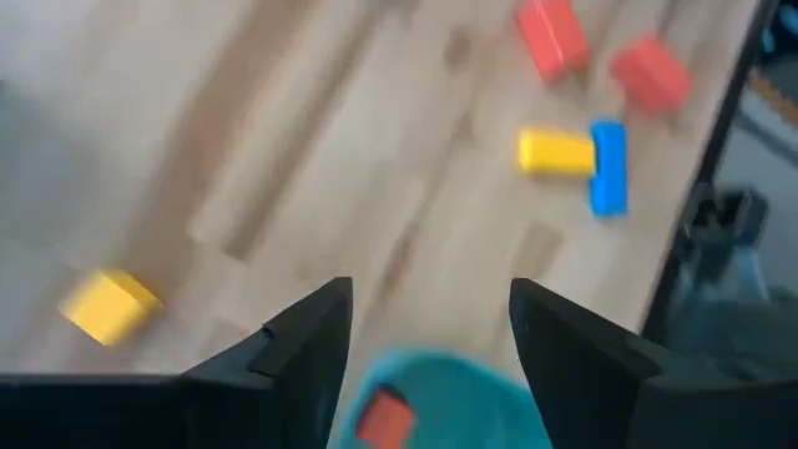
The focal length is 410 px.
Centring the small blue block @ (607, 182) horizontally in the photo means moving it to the left.
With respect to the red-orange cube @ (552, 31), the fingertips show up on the left side of the frame.
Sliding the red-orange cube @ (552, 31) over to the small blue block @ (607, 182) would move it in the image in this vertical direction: down.
